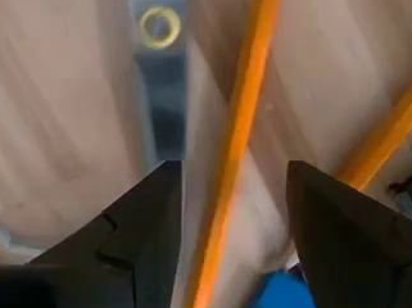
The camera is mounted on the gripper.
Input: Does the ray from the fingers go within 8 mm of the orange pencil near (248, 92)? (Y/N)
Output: N
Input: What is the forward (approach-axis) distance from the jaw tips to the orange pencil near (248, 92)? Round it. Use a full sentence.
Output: Only counting the approach direction, the orange pencil near (248, 92) is forward of the fingertip plane by 1 cm.
